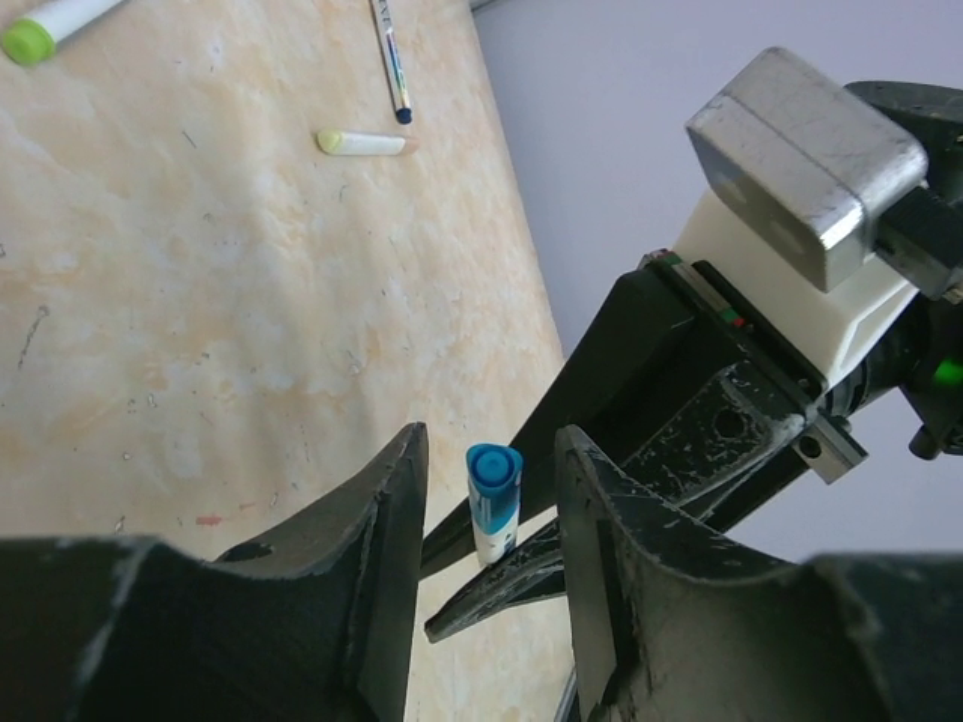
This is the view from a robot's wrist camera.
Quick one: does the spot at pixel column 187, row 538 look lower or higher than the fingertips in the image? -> The spot at pixel column 187, row 538 is lower in the image.
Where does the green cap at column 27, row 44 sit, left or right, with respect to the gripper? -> From what I can see, left.
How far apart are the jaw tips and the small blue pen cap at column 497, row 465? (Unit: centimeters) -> The small blue pen cap at column 497, row 465 is 4.9cm away.
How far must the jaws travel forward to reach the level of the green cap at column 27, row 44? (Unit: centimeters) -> 8.9cm along the approach axis.
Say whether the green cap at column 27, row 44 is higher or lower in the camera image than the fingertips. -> In the camera image, the green cap at column 27, row 44 appears higher than the fingertips.
